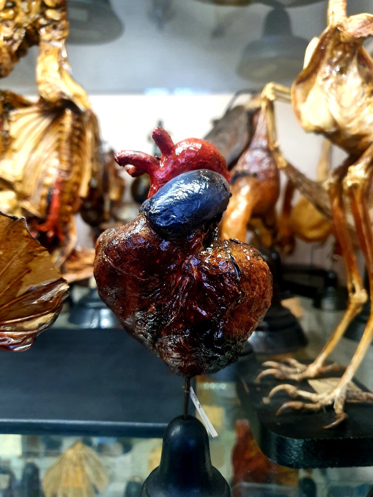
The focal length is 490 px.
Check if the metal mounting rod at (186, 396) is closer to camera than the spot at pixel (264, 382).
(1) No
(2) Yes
(2) Yes
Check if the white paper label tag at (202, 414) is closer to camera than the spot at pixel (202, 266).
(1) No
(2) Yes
(1) No
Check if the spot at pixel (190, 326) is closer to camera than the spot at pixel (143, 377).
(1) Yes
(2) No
(1) Yes
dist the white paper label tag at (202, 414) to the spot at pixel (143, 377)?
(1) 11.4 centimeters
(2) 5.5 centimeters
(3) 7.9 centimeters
(1) 11.4 centimeters
